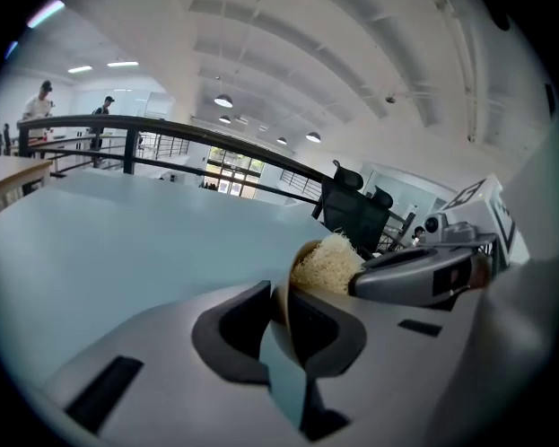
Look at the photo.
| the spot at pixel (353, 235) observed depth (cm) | 102 |
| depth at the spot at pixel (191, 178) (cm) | 530 |
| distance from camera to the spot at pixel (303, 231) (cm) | 54 |
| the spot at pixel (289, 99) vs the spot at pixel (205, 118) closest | spot at pixel (289, 99) |
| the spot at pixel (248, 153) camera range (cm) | 73 |
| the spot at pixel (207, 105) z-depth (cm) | 423 |
